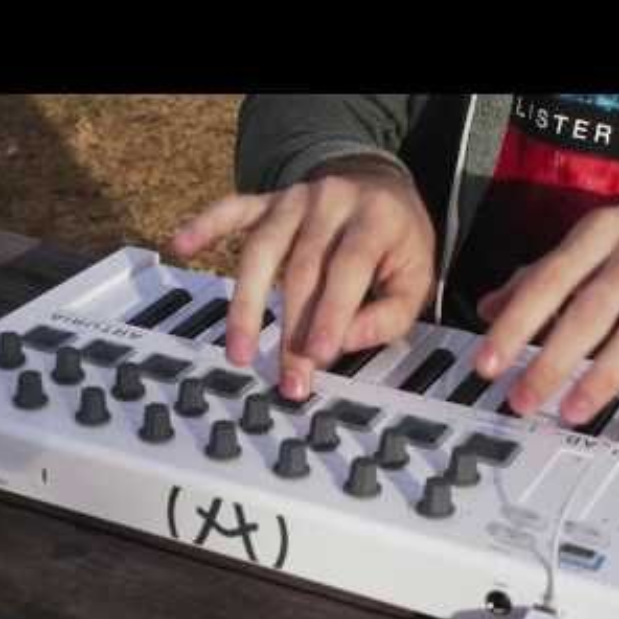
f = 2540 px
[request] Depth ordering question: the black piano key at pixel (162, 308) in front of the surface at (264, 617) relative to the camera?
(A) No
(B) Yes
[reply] (A) No
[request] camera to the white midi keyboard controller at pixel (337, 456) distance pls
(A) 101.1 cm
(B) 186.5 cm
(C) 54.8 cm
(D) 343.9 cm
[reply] (A) 101.1 cm
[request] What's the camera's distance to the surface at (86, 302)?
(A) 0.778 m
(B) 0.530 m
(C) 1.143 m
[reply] (C) 1.143 m
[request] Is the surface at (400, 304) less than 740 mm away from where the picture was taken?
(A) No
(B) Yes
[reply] (A) No
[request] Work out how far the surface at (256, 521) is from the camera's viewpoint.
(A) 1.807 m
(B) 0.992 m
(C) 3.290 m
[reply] (B) 0.992 m
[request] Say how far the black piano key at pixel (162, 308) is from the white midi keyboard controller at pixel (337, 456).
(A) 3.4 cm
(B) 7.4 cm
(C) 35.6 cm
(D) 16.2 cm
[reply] (D) 16.2 cm
